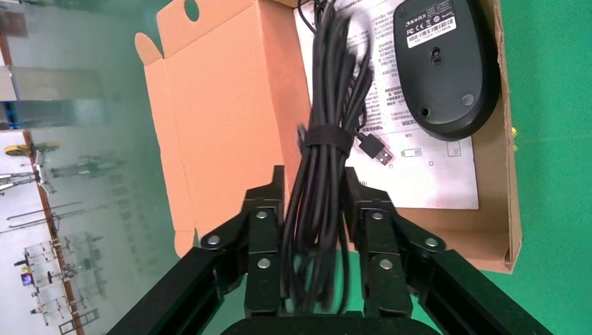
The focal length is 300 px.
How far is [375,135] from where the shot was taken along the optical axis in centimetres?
27.5

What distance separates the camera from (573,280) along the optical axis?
206mm

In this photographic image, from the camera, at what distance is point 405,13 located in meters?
0.21

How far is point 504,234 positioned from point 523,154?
5.9cm

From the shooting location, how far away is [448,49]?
19.3 cm

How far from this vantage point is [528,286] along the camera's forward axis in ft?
0.73

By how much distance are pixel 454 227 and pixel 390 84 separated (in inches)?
5.10

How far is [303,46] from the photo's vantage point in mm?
309

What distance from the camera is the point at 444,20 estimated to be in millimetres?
192

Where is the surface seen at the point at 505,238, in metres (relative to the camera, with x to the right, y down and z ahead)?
(0.148, 0.048, 0.213)

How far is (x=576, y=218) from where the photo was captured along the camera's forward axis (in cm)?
19.8

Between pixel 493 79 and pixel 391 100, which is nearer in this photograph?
pixel 493 79

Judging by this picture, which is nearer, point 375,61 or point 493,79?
point 493,79

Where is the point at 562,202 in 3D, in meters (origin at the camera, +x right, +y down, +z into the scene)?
(0.177, 0.021, 0.201)

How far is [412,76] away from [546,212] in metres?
0.13

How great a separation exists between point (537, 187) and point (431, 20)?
0.14 metres
